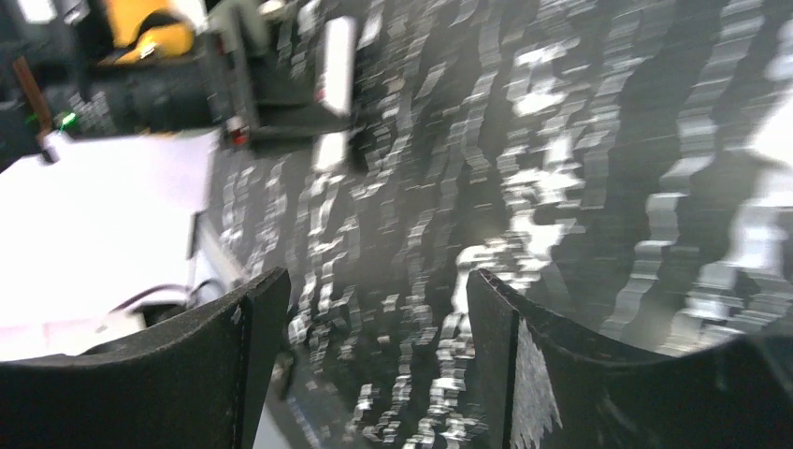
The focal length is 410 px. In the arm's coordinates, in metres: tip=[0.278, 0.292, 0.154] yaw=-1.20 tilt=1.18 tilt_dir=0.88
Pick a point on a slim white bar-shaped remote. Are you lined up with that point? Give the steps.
Slim white bar-shaped remote: pixel (334, 94)
Spot straight below the gripper: (559, 266)
Offset right in the picture: about -0.184 m
Offset up in the picture: about 0.152 m
Picture right, in the arm's axes = (cos(yaw), sin(yaw)) = (cos(-1.20), sin(-1.20)) = (0.362, -0.932)
Picture up, in the arm's axes = (-sin(yaw), cos(yaw)) = (0.932, 0.362)
Move = offset right * picture right + offset up * picture up = -0.184 * (0.362, -0.932) + 0.152 * (0.932, 0.362) = (0.075, 0.227) m
Target = tip + move = (0.278, 0.292) + (0.075, 0.227) = (0.353, 0.519) m
Distance to move = sqrt(0.075^2 + 0.227^2) = 0.239 m
Lined up (within 0.02 m)? 0.239 >= 0.02, so no
